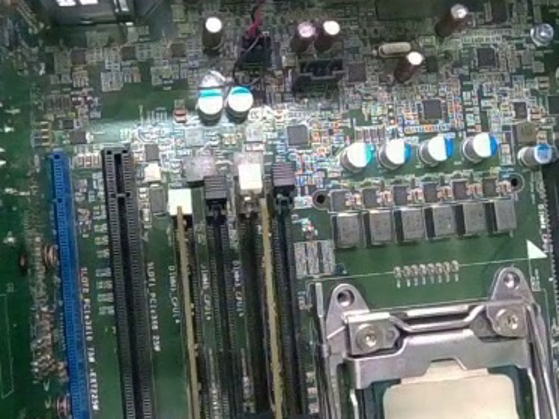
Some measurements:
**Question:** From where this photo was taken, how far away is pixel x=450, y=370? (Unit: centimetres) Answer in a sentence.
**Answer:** The camera sees pixel x=450, y=370 at a depth of 19.0 centimetres.

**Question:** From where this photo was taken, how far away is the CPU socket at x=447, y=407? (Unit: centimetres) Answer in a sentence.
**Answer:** The camera sees the CPU socket at x=447, y=407 at a depth of 18.9 centimetres.

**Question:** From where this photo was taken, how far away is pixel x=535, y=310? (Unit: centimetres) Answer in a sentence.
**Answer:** The camera sees pixel x=535, y=310 at a depth of 19.8 centimetres.

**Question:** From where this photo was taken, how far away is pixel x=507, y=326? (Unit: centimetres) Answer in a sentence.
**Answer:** The camera sees pixel x=507, y=326 at a depth of 19.4 centimetres.

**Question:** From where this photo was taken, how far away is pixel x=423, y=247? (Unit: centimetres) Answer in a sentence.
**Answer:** The camera sees pixel x=423, y=247 at a depth of 19.7 centimetres.

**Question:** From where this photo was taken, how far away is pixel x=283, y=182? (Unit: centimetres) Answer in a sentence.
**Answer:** The camera sees pixel x=283, y=182 at a depth of 17.9 centimetres.

